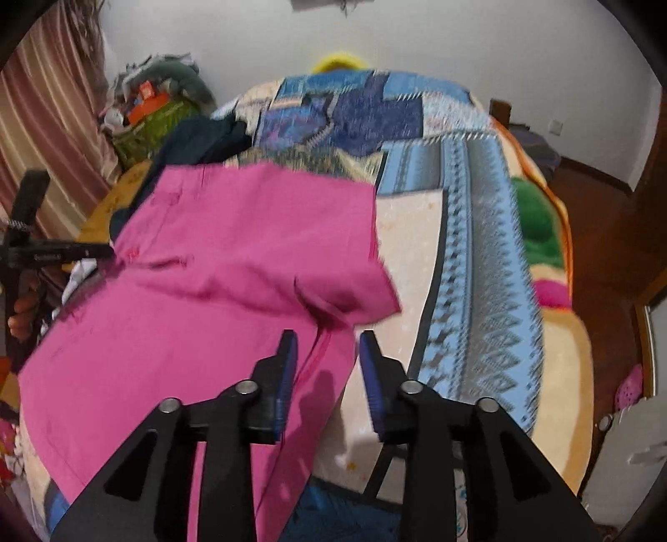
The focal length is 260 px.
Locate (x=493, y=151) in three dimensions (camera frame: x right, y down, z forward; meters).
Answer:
(0.228, -0.169, 0.266)

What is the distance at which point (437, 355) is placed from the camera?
14.5cm

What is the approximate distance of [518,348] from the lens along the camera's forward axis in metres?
0.124

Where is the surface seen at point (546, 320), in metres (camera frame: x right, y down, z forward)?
(0.151, 0.030, 0.126)

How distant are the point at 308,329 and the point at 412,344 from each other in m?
0.071

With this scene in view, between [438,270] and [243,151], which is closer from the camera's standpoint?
[438,270]

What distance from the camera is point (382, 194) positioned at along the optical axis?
319 mm

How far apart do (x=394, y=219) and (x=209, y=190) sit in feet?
0.765

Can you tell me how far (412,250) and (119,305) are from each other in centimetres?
30.2

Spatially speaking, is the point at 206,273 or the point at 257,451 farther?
the point at 206,273

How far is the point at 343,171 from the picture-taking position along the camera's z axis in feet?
1.219

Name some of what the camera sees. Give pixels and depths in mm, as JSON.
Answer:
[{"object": "bed", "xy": [480, 234], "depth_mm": 220}]

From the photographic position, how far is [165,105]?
1108 millimetres

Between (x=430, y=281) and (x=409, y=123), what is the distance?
332 mm

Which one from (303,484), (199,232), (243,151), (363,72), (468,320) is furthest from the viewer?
(363,72)

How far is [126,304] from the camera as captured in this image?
20.1 cm

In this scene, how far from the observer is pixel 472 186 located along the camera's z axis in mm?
255

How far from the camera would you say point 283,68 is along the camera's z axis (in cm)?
109.6
